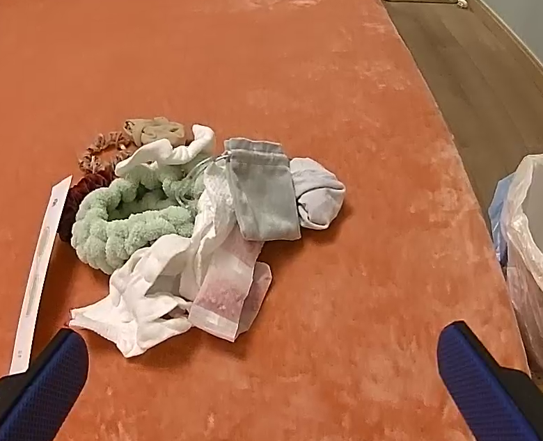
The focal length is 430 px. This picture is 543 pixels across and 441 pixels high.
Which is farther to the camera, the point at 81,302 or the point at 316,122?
the point at 316,122

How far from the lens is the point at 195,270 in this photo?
1.123 feet

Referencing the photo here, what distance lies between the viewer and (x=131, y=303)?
0.34 meters

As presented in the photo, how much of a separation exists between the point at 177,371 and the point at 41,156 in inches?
15.29

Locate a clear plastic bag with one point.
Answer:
[225, 292]

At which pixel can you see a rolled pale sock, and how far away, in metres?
[317, 196], 0.402 metres

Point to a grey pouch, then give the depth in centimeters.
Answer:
[262, 196], 39.2 centimeters

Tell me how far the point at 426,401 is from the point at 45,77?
79.0cm

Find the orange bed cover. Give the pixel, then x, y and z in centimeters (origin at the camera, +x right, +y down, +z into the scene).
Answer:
[230,43], at (-7.0, -30.2, 68.5)

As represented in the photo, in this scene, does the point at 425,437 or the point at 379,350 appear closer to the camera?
the point at 425,437

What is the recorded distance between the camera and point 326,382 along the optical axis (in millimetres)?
322

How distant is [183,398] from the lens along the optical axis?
32.2cm

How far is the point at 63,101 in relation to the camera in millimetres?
629

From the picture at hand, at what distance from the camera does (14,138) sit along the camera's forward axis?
1.915 feet

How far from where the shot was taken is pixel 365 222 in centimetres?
42.0

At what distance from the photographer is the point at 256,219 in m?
0.38

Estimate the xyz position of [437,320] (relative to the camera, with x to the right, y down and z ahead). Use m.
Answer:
(0.144, 0.087, 0.345)

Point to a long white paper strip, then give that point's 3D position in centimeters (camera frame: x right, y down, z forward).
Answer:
(37,265), at (-23.7, 4.8, 38.9)

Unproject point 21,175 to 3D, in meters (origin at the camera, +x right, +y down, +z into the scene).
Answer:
(-0.347, -0.060, 0.522)

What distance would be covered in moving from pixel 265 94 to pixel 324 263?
0.29m

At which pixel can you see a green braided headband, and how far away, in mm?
[119,223], 367 mm

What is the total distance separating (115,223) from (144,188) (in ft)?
0.27

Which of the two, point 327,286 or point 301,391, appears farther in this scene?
point 327,286
